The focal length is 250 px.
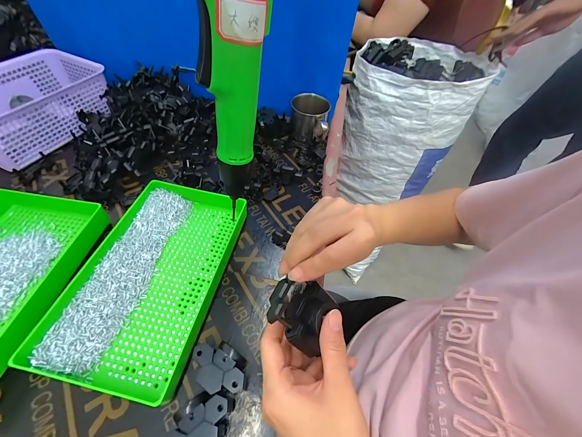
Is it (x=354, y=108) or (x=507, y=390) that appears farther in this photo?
(x=354, y=108)

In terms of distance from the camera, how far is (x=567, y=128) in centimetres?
86.2

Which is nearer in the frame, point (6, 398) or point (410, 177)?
point (6, 398)

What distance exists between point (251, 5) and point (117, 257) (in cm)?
30.2

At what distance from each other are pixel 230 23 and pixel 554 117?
1.219m

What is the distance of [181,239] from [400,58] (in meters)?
0.752

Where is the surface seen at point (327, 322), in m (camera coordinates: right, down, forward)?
(0.031, 0.089, 0.212)

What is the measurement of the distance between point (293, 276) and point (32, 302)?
0.311 meters

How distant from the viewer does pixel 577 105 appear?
811mm

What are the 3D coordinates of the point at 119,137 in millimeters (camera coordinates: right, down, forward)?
(-285, -134, 407)

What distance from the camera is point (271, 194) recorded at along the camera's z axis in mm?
410

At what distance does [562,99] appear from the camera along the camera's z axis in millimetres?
823

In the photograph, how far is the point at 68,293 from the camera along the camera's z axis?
270 millimetres

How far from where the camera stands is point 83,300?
0.271 metres

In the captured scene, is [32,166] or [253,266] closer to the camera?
[253,266]

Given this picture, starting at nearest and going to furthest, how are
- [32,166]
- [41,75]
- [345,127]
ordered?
1. [32,166]
2. [41,75]
3. [345,127]

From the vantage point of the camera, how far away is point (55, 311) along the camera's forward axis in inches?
10.22

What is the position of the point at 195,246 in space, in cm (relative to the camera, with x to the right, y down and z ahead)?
(-13.0, 3.8, 33.6)

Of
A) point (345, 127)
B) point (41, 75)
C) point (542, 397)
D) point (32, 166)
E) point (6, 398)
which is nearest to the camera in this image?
point (542, 397)

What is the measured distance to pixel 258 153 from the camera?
424 millimetres

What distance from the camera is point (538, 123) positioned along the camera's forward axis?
891 millimetres

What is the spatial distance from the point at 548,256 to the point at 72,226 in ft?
1.761

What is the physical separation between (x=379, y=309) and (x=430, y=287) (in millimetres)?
799
